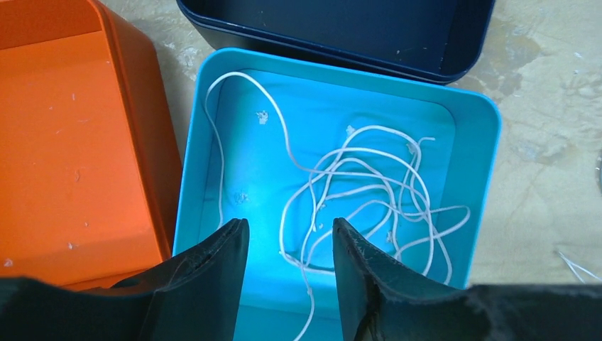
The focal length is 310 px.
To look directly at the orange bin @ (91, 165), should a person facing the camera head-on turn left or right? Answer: Right.
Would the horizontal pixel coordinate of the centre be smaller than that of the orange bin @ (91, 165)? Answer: No.
